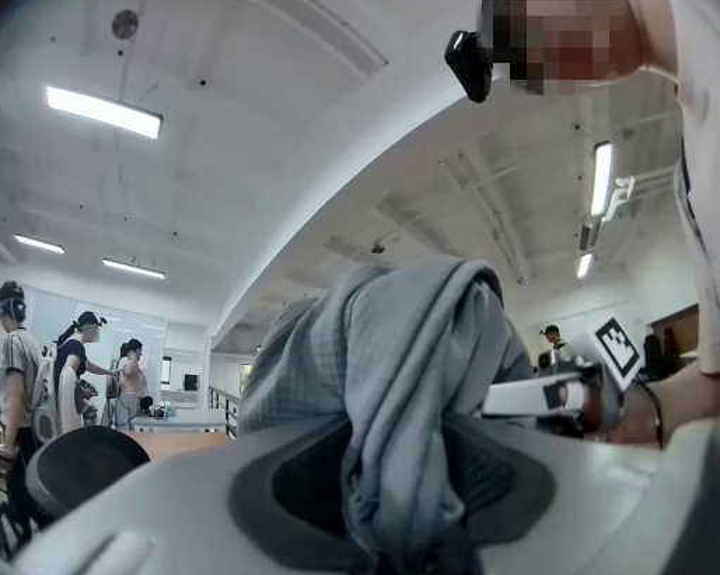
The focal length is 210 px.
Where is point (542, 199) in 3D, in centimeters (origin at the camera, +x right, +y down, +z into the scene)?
(258.2, -136.9, 232.3)

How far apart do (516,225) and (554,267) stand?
2.54 meters

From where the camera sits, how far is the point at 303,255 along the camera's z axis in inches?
62.24

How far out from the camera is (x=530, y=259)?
12.552 ft

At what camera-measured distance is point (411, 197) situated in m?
2.89

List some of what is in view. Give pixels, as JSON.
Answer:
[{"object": "cloth", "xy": [405, 372]}]

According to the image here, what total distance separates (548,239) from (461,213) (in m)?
1.98

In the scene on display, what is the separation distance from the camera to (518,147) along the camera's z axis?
1754mm

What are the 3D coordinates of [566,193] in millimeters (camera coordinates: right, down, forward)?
(2872, -1454, 2096)

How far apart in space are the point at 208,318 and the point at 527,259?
23.313 feet

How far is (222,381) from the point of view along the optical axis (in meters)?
5.04

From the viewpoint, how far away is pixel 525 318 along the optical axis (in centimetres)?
449.2

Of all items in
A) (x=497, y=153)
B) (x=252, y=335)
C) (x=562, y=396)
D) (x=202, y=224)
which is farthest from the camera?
(x=252, y=335)

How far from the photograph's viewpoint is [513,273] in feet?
14.10

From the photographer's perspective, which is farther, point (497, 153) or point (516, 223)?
point (516, 223)

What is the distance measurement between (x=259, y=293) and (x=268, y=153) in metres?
1.60

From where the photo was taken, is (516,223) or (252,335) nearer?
(516,223)

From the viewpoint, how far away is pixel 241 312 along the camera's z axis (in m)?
2.78
